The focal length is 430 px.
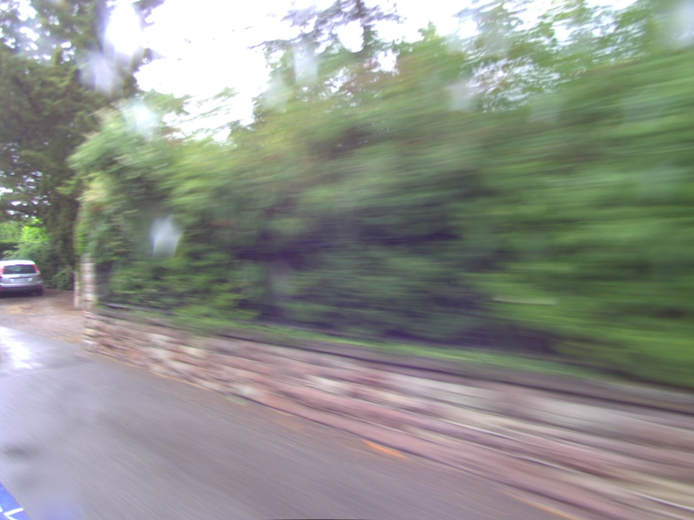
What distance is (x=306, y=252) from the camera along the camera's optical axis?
413 cm

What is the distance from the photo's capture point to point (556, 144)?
2675 mm

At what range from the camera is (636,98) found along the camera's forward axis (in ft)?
8.64

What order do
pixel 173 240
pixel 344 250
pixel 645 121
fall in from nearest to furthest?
pixel 645 121, pixel 344 250, pixel 173 240

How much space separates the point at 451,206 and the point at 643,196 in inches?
41.3

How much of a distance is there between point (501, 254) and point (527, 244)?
17 centimetres

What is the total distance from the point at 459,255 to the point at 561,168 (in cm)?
81

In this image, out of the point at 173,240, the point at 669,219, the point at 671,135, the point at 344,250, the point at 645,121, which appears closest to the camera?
the point at 669,219

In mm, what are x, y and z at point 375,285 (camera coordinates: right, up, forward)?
(229, -203, 3512)

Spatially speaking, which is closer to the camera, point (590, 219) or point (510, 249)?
point (590, 219)

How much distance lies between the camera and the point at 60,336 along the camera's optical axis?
31.0 ft

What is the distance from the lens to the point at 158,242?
218 inches

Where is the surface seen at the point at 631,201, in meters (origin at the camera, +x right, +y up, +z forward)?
(1.53, 0.31, 2.42)

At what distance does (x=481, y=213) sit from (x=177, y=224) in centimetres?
380

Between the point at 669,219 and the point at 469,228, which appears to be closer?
the point at 669,219

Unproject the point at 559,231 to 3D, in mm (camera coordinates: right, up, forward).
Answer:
(1240, 161, 2606)

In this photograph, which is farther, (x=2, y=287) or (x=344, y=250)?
(x=2, y=287)

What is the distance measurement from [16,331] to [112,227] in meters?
6.72

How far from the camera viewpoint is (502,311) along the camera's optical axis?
9.91ft

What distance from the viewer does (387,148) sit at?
345cm

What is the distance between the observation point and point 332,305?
12.8 ft

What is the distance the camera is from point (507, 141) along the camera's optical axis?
275cm

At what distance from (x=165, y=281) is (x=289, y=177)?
2.85m
